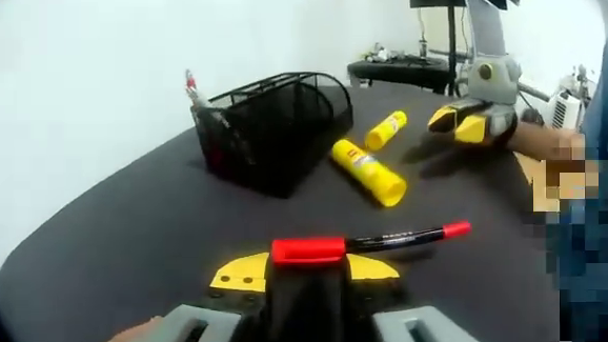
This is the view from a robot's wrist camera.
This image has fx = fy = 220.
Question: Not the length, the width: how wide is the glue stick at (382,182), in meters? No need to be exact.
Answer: Around 0.03 m across.

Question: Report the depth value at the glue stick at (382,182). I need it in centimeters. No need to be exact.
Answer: 21 cm or so.

